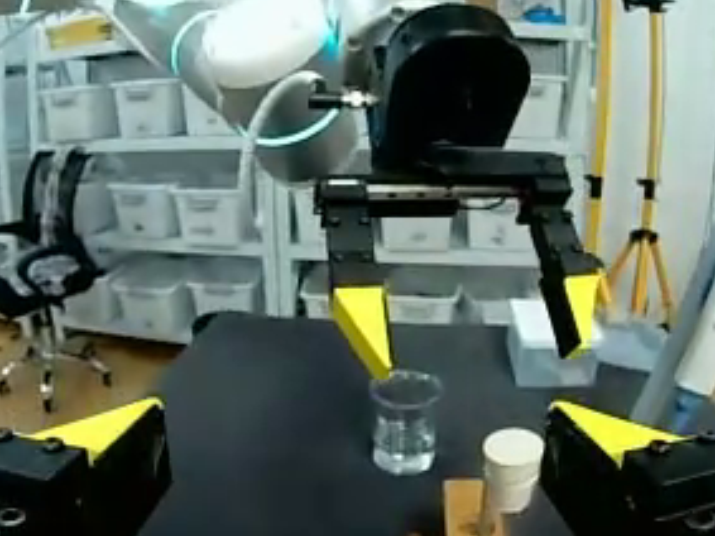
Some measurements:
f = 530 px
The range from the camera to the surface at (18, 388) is 74.0 in.
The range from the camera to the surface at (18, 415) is 66.7 in.
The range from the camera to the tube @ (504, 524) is 7.0 in.
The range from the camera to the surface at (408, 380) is 19.5 in.
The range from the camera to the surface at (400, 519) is 16.4 in.
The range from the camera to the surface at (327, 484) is 18.2 in.
